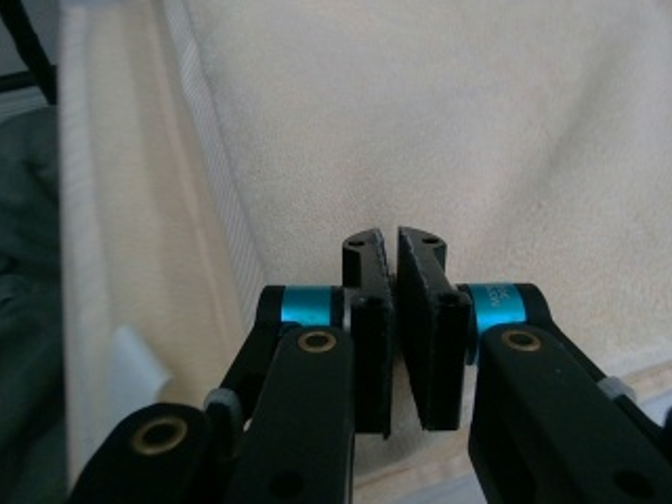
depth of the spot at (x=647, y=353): 0.172 m
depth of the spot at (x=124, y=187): 0.212 m
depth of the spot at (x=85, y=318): 0.182 m
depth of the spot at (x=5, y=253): 0.302 m
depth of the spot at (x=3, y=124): 0.369 m
